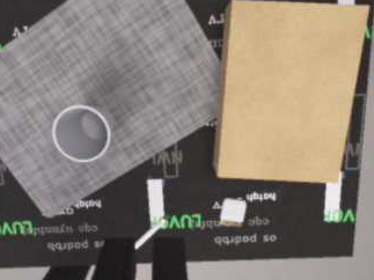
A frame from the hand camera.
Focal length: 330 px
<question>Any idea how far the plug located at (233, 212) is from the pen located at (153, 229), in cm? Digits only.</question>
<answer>13.2</answer>
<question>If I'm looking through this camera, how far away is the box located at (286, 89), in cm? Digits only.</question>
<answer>42.9</answer>
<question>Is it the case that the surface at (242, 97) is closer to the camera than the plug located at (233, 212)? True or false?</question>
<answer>True.</answer>
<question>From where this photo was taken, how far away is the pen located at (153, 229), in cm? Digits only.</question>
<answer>52.5</answer>
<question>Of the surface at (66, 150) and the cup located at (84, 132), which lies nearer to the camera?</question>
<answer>surface at (66, 150)</answer>
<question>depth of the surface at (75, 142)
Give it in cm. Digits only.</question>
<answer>45.3</answer>
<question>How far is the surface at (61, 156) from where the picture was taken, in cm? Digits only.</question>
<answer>50.4</answer>
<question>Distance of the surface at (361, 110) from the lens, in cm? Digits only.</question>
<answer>50.0</answer>
